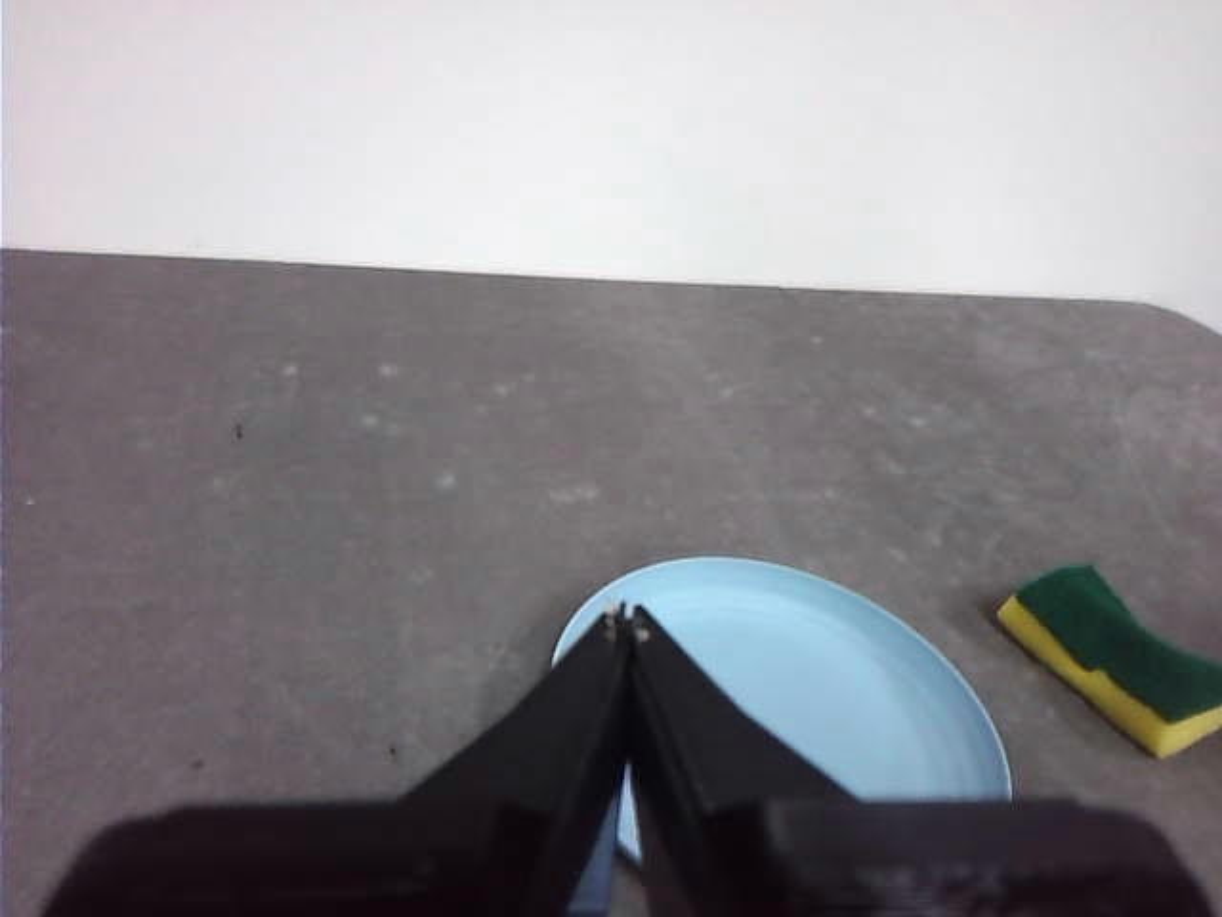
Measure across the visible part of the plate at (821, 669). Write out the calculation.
Physical size ~ 19.6 cm
Opposite edges: (605, 585), (1006, 759)
Apparent size = sqrt((1006 - 605)**2 + (759 - 585)**2) = 437 px
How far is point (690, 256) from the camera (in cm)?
85.5
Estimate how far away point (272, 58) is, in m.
0.67
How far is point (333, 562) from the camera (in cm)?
45.1
